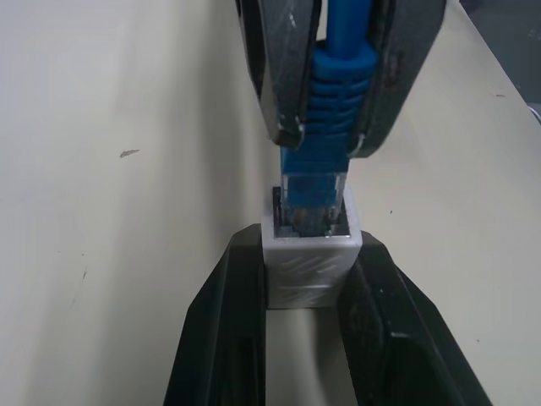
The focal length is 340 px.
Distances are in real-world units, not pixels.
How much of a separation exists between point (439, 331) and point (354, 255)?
0.021 meters

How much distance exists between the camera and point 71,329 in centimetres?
9.1

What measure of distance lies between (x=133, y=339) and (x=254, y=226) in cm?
4.5

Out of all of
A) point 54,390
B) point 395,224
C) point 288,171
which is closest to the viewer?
point 288,171

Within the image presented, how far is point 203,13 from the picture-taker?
7.01 inches

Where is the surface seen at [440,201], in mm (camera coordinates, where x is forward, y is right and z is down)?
(116, 60, -1)

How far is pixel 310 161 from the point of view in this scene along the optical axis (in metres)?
0.061

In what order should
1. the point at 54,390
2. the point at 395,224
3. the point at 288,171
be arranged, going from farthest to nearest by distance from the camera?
the point at 395,224 → the point at 54,390 → the point at 288,171

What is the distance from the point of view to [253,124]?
0.443 feet

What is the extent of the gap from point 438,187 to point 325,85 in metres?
0.087

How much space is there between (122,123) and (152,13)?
83mm

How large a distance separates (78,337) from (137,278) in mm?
21

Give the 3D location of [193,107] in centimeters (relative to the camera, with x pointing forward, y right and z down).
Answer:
(13.9, -3.2, -4.0)

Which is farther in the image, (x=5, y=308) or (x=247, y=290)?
(x=5, y=308)

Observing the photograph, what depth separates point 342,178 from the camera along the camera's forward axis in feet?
0.206

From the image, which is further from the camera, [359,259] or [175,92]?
[175,92]

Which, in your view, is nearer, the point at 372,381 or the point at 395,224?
the point at 372,381

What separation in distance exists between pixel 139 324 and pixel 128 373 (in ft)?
0.041

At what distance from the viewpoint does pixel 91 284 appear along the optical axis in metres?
0.098

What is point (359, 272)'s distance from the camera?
2.76 inches

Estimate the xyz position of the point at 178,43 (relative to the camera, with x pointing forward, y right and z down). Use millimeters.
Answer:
(163, -45, -79)

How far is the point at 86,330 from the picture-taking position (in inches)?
3.58

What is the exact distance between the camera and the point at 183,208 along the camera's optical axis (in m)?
0.112
